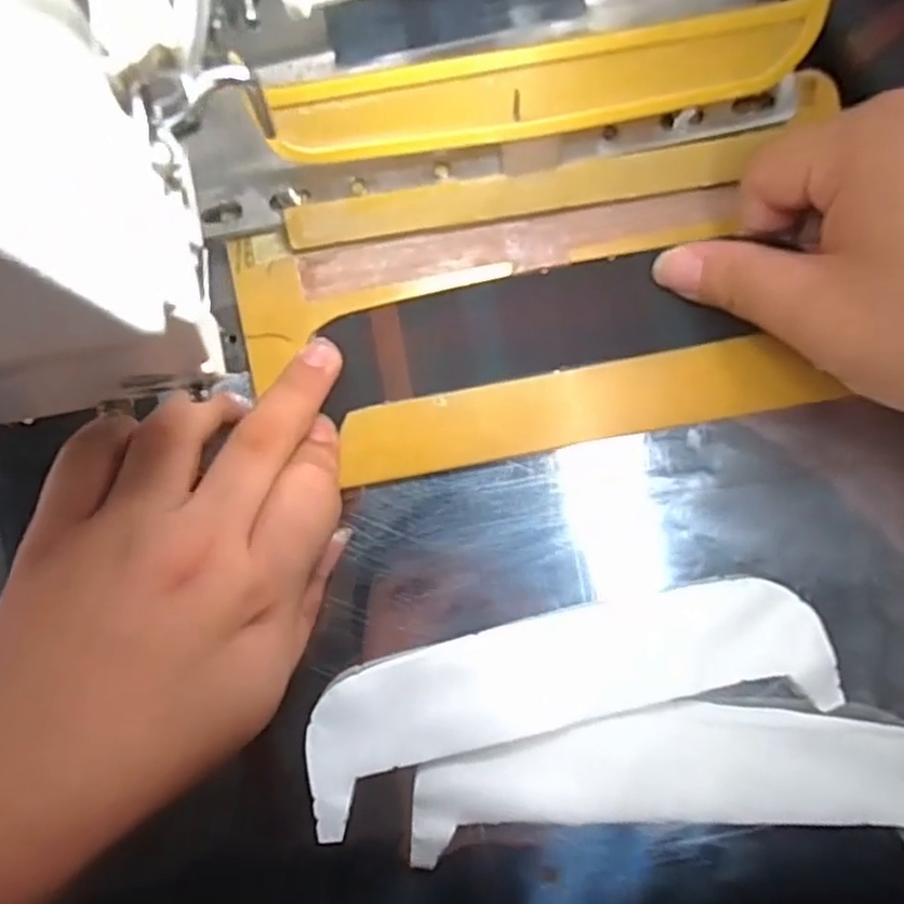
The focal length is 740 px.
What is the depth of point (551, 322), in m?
0.25
